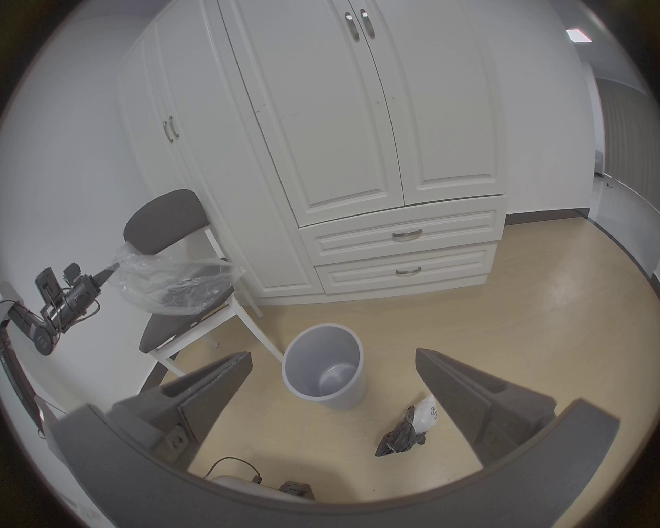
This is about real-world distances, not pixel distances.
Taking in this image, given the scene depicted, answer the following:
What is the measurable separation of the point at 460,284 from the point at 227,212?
3.625 ft

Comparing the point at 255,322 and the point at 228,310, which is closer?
the point at 228,310

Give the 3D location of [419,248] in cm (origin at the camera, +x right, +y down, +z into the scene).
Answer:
(33.8, -6.1, 63.3)

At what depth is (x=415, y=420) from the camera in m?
0.359

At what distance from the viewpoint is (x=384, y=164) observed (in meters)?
0.501

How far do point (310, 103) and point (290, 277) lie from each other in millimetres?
711

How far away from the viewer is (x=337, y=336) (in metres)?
0.533

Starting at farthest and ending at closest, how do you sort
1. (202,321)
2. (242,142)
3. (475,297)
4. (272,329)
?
(272,329) > (475,297) > (242,142) > (202,321)

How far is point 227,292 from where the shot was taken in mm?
477

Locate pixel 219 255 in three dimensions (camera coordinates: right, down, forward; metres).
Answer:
(-0.507, -0.040, 0.737)

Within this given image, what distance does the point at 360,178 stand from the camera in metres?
0.540

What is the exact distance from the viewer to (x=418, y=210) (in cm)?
55.2

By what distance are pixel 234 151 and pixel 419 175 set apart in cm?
64.3

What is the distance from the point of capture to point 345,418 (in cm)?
47.0

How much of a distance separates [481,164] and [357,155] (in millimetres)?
412

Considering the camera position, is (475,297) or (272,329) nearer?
(475,297)

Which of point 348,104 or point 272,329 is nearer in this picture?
point 348,104

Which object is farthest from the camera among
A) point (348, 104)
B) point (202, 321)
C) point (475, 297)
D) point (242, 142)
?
point (475, 297)

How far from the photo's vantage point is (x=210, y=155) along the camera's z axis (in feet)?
1.789

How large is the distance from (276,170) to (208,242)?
1.801 ft

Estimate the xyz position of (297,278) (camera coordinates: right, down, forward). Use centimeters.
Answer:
(-15.6, 6.7, 85.6)

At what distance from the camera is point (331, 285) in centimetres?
84.6

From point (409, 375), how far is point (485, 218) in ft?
2.039
